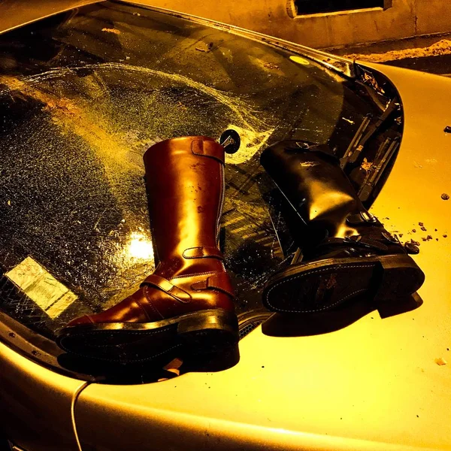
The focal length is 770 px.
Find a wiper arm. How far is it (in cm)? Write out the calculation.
Pixel: (368, 134)
Edge pixels: (340, 164), (396, 99)
Size in the image = sqrt((396 - 340)^2 + (164 - 99)^2) = 86 px
Physical size ≈ 17.6 cm
Distance = focal length * physical size / size in the image = 770 * 17.6 / 86 = 157.6 cm
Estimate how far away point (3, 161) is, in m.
1.481
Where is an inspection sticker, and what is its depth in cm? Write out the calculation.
Pixel: (41, 287)
Edge pixels: (16, 266), (67, 307)
Size in the image = sqrt((67 - 16)^2 + (307 - 266)^2) = 65 px
Physical size ≈ 11.3 cm
Distance = focal length * physical size / size in the image = 770 * 11.3 / 65 = 133.9 cm
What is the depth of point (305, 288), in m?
1.211
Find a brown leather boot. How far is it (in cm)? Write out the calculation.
Pixel: (178, 271)
Edge pixels: (142, 359), (210, 138)
Size in the image = sqrt((210 - 142)^2 + (359 - 138)^2) = 231 px
Physical size ≈ 37.1 cm
Distance = focal length * physical size / size in the image = 770 * 37.1 / 231 = 123.7 cm
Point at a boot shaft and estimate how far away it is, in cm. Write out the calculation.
Pixel: (186, 204)
Edge pixels: (184, 137), (187, 273)
Size in the image = sqrt((187 - 184)^2 + (273 - 137)^2) = 136 px
Physical size ≈ 23.5 cm
Distance = focal length * physical size / size in the image = 770 * 23.5 / 136 = 133.1 cm
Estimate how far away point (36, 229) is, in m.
1.380
